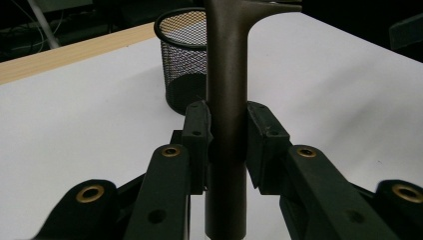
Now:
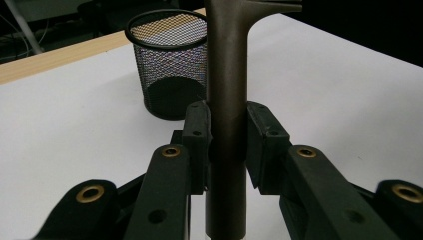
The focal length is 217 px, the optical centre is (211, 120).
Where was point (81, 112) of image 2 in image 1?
[105, 105]
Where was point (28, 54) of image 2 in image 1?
[43, 44]
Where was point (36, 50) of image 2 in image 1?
[51, 41]
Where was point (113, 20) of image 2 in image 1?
[127, 13]
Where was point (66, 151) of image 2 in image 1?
[92, 143]
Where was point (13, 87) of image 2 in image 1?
[41, 79]
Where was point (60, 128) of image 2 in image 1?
[86, 120]
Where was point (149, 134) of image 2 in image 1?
[171, 129]
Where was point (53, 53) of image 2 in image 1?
[75, 46]
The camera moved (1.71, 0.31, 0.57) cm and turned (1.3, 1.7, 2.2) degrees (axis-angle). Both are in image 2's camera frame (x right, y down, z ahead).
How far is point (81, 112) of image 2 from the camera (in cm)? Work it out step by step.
Match in image 1: (105, 105)
Lens distortion: small
Without the rotation = (105, 105) rotated by (-1.3, -1.7, -2.2) degrees = (97, 114)
Parallax in x = 97 − 81 = 16 px
Pixels from centre = 97 − 211 = -114 px
Depth = (focal length × move right − pixels from centre × move ahead) ÷ parallax = (217 × 1.71 − (-114) × 0.57) ÷ 16 = (371.07 − (-64.98)) ÷ 16 = 436.05 ÷ 16 = 27.3 cm
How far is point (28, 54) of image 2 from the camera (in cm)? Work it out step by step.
Match in image 1: (43, 44)
Lens distortion: small
Without the rotation = (43, 44) rotated by (-1.3, -1.7, -2.2) degrees = (31, 54)
Parallax in x = 31 − 28 = 3 px, too small to triangulate
Depth ≈ 144.1 cm
